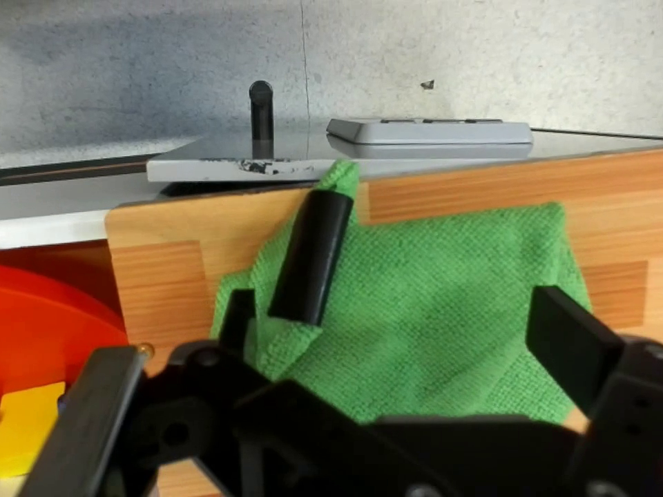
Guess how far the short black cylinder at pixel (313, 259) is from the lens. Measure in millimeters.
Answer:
about 193 millimeters
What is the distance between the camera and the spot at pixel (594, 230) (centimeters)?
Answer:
about 22.3 centimeters
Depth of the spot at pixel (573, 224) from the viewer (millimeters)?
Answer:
about 221 millimeters
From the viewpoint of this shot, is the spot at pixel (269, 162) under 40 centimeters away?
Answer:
yes
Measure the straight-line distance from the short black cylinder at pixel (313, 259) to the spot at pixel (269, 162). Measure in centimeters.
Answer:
about 5.3 centimeters
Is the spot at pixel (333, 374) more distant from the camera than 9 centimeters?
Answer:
yes
